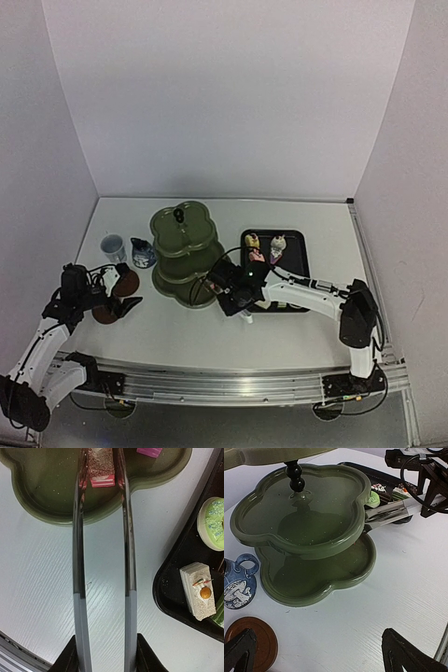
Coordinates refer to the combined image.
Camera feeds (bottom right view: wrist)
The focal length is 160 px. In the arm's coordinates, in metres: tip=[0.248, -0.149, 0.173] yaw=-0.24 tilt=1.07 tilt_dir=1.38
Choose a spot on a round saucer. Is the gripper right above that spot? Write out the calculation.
Round saucer: at (264, 639)
Where the gripper would land: (328, 649)
Offset right in the image ≈ -0.111 m
Offset up in the image ≈ 0.012 m
Image right, in the arm's axes = (cos(yaw), sin(yaw)) = (cos(-0.24), sin(-0.24)) = (0.971, -0.238)
Image up, in the arm's axes = (-sin(yaw), cos(yaw)) = (0.238, 0.971)
Move = offset right · image right + offset up · image up = -0.111 · (0.971, -0.238) + 0.012 · (0.238, 0.971) = (-0.105, 0.038) m
Target = tip + move = (0.248, -0.149) + (-0.105, 0.038) = (0.143, -0.111) m
Distance to move = √((-0.105)² + 0.038²) = 0.112 m
Lined up (within 0.02 m)? 0.112 ≥ 0.02, so no
